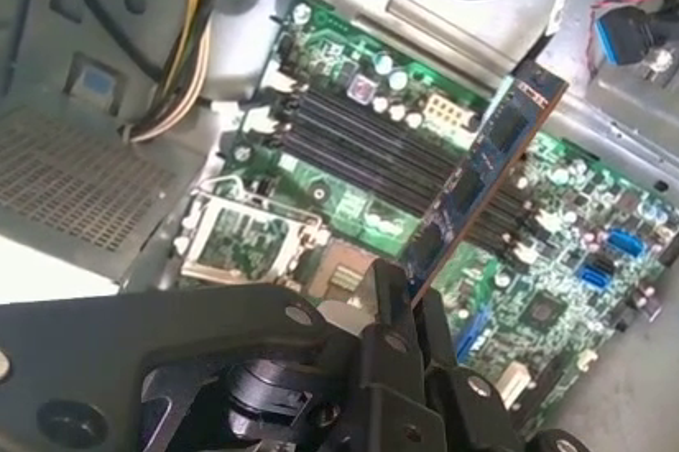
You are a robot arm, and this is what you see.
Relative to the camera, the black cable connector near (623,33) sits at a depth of 10.7 inches.
